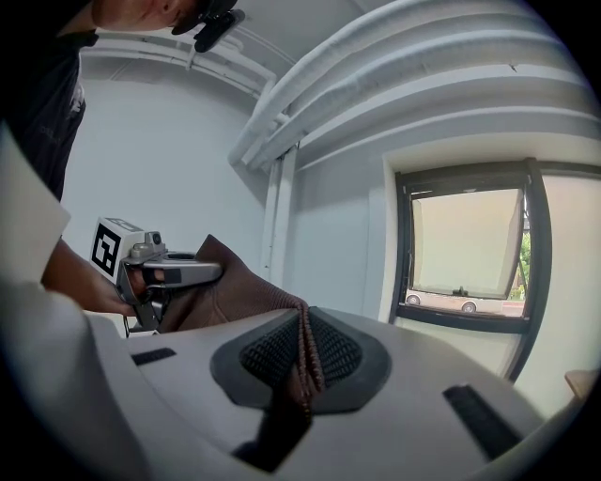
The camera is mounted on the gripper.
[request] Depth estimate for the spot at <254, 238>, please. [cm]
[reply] Roughly 133.9 centimeters
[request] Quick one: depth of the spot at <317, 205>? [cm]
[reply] Roughly 101.2 centimeters
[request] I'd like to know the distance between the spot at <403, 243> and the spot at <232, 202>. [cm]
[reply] Roughly 137.8 centimeters
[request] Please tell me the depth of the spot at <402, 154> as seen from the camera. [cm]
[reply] Roughly 60.9 centimeters
